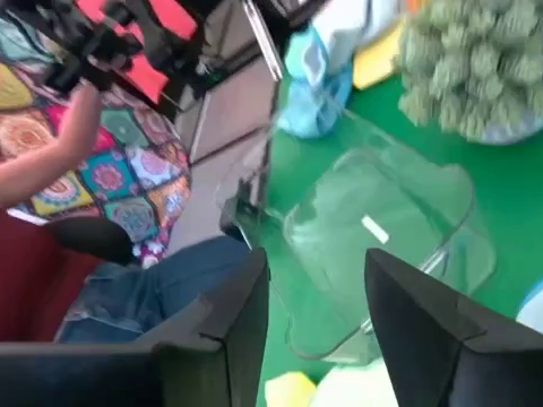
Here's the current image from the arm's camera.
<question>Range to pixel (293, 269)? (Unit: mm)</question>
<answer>441 mm.</answer>
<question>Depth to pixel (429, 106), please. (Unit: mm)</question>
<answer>310 mm.</answer>
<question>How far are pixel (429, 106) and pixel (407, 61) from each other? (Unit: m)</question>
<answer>0.044 m.</answer>
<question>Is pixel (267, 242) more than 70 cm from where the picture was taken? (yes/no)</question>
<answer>No.</answer>
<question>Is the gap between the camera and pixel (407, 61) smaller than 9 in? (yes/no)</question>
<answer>No.</answer>
